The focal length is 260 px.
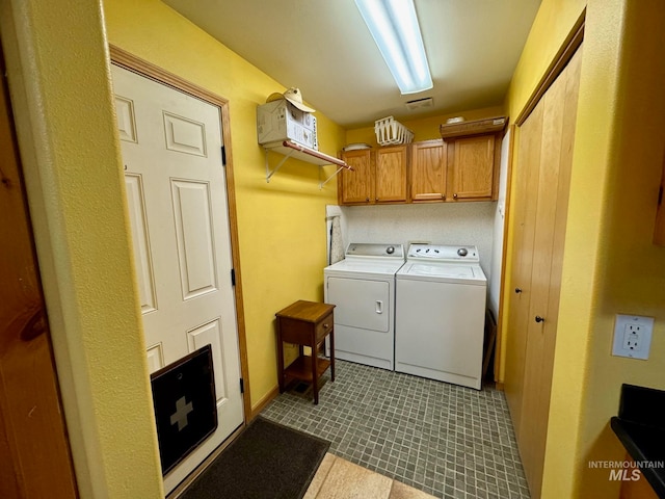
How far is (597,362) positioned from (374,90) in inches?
87.2

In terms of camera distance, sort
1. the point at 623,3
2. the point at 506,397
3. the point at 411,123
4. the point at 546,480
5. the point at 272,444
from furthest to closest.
the point at 411,123
the point at 506,397
the point at 272,444
the point at 546,480
the point at 623,3

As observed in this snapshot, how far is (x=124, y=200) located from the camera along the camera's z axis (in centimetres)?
57

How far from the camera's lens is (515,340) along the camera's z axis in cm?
175

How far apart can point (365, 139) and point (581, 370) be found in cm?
293

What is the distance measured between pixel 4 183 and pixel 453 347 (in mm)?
2541

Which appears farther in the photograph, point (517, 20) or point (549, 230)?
point (517, 20)

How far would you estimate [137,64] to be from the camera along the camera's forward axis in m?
1.19

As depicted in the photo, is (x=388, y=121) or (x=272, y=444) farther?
(x=388, y=121)

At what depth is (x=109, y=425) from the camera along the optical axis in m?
0.55

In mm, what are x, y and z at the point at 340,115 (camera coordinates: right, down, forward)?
(82, -1399, 2760)

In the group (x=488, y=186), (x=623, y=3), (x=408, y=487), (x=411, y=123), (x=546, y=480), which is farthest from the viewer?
(x=411, y=123)

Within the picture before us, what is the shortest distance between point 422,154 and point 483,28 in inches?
48.0

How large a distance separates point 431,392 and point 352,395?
0.65 meters

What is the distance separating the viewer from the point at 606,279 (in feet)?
2.40

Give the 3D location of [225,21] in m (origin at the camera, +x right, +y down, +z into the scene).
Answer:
(-0.57, -1.22, 1.41)

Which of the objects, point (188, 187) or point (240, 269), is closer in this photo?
point (188, 187)

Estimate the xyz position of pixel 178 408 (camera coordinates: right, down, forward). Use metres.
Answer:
(-0.84, 0.86, 1.43)

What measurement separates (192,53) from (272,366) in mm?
2155

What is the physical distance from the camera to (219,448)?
5.45ft

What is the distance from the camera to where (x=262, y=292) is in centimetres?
202

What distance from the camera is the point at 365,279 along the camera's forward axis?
8.19 feet

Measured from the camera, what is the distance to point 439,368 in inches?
90.0
